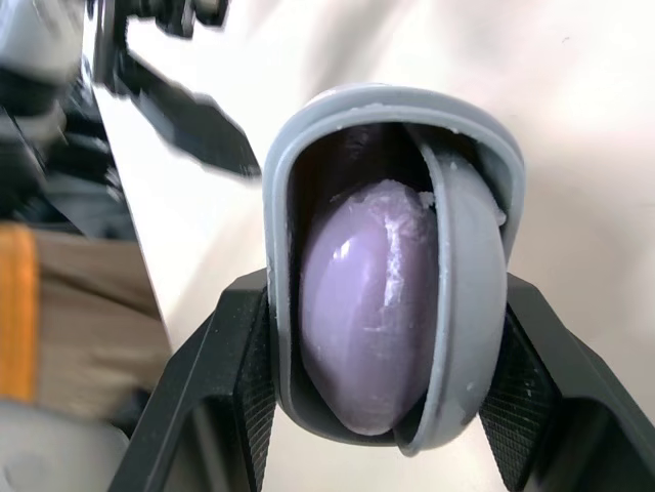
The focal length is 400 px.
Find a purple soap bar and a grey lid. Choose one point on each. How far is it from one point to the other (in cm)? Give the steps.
Purple soap bar: at (369, 274), depth ≈ 5.8 cm
Grey lid: at (461, 383), depth ≈ 6.0 cm
Difference in the image plane ≈ 2.2 cm
Depth difference = 6.0 − 5.8 = 0.2 cm
Total distance = √(difference in the image plane² + depth difference²) = √(2.2² + 0.2²) = 2.2 cm
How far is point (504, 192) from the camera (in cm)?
6.7
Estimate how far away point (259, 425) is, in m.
0.066
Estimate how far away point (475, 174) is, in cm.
6.3
